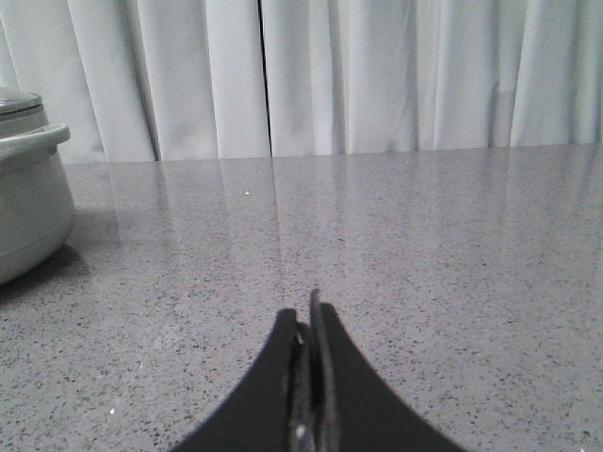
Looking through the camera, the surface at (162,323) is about 32.0 centimetres away.
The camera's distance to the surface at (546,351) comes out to 27.0 centimetres.
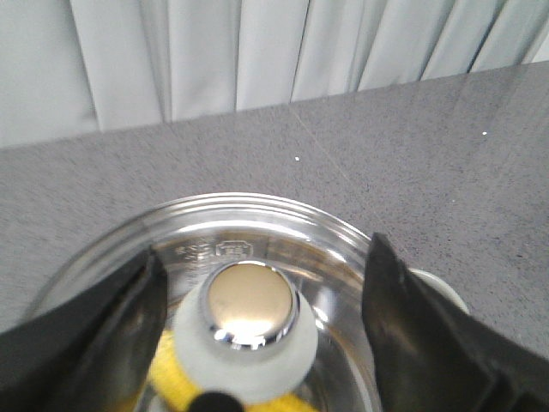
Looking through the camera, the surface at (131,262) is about 10.1 centimetres away.
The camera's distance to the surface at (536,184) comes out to 57.5 centimetres.
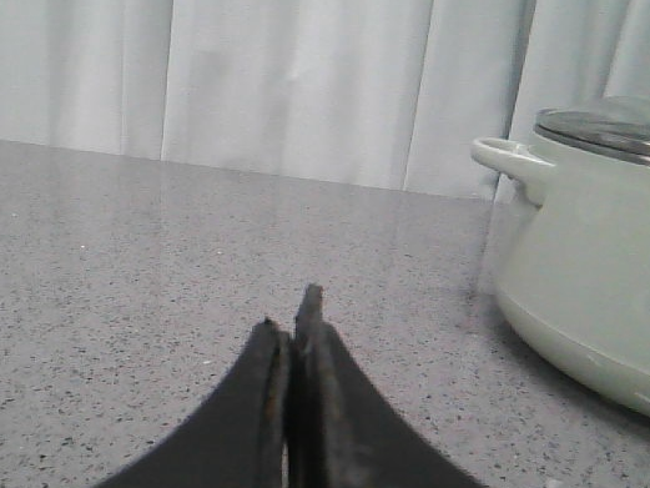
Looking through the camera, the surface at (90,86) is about 75.6 centimetres away.
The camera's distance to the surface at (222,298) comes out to 40.8 centimetres.
